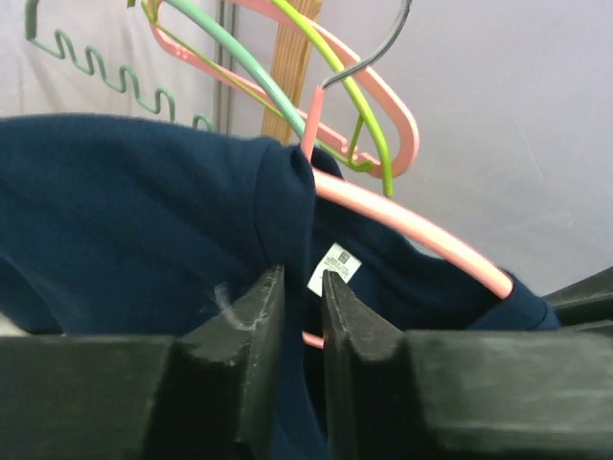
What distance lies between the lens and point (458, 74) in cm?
55.1

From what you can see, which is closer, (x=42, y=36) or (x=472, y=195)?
(x=42, y=36)

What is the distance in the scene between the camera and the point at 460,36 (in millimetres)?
524

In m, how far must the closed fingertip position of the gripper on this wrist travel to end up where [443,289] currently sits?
0.082

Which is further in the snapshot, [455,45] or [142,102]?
[142,102]

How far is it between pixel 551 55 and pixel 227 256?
0.542m

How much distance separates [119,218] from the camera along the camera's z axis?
153 mm

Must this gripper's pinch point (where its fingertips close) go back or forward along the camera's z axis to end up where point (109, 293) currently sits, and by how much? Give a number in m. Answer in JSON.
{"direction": "forward", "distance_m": 0.022}

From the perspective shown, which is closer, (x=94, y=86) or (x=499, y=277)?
(x=499, y=277)

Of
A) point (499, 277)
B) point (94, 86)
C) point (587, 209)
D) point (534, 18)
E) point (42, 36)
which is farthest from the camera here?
point (587, 209)

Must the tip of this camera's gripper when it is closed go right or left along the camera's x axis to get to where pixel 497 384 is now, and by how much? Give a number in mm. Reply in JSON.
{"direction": "right", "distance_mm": 19}

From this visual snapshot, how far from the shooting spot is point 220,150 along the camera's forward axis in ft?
0.458

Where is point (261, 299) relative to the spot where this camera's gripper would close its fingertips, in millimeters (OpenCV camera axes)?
(-10, 2, -45)

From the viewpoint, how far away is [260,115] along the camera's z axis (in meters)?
0.769

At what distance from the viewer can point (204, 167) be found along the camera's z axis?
138 mm

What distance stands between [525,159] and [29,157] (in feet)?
2.037

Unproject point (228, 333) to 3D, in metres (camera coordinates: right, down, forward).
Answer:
(-0.017, 0.022, 0.080)

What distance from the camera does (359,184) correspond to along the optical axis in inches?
29.23

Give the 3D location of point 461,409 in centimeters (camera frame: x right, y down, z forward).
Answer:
(1.3, 1.5, 3.1)

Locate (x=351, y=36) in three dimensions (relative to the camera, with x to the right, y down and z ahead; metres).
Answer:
(0.073, -0.310, 0.594)

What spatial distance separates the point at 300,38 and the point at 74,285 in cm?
39.4

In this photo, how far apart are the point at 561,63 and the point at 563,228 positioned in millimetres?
257

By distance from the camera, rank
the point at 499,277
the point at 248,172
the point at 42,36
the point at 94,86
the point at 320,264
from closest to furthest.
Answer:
1. the point at 248,172
2. the point at 499,277
3. the point at 320,264
4. the point at 42,36
5. the point at 94,86

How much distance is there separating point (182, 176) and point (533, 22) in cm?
53.9

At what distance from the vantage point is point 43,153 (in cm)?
14.7

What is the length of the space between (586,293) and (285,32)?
42.4cm

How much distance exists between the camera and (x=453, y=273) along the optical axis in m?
0.182
